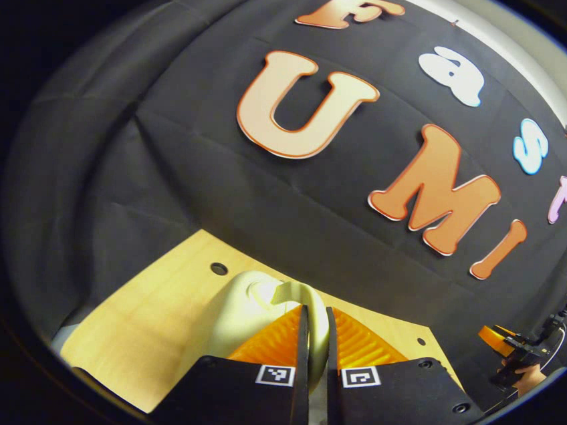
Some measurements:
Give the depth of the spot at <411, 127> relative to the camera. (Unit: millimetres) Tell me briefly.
Its depth is about 453 mm.
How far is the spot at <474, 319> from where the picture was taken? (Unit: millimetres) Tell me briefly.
541 mm or so.
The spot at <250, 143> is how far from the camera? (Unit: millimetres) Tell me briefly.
The spot at <250, 143> sits about 570 mm away.
